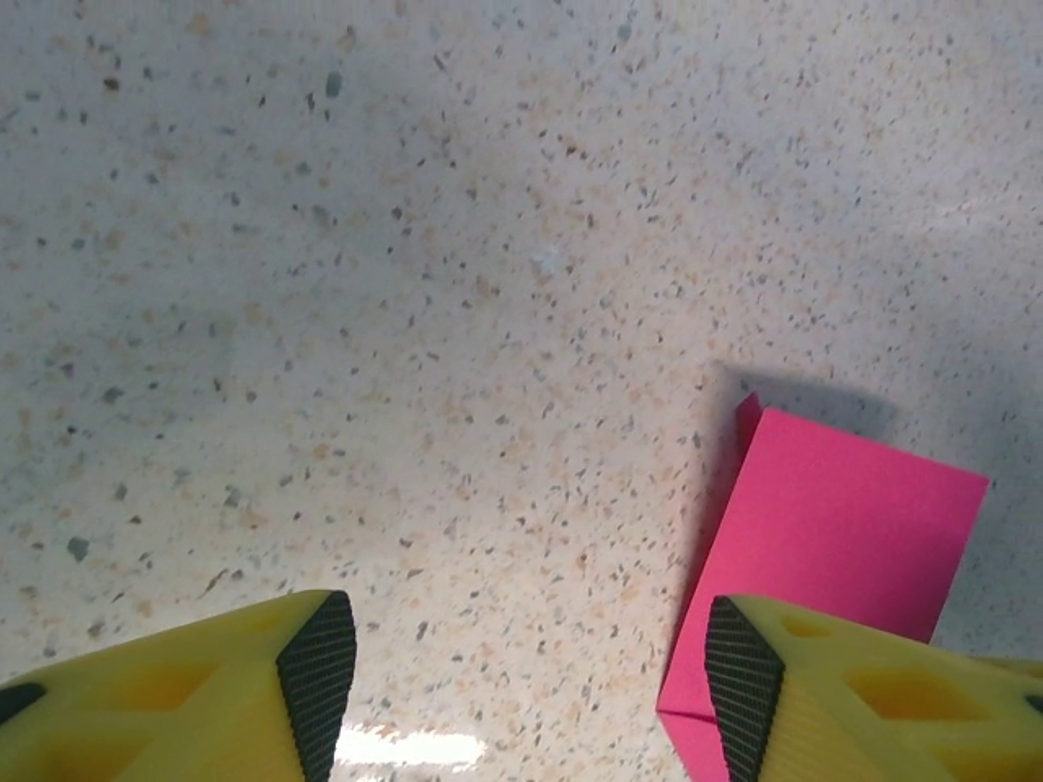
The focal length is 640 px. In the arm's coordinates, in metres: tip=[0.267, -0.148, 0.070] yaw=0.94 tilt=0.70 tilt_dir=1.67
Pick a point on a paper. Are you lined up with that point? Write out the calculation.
Paper: at (840, 546)
Spot straight below the gripper: (389, 532)
Gap right in the image ≈ 0.131 m
Gap up in the image ≈ -0.015 m
Image right, in the arm's axes = (cos(yaw), sin(yaw)) = (cos(0.94), sin(0.94)) = (0.590, 0.808)
Image up, in the arm's axes = (-sin(yaw), cos(yaw)) = (-0.808, 0.590)
Move = gap right * image right + gap up * image up = 0.131 * (0.590, 0.808) + (-0.015) * (-0.808, 0.590) = (0.089, 0.097) m
Target = tip + move = (0.267, -0.148) + (0.089, 0.097) = (0.356, -0.051) m
Distance to move = sqrt(0.089^2 + 0.097^2) = 0.132 m
Lined up (within 0.02 m)? 0.132 >= 0.02, so no
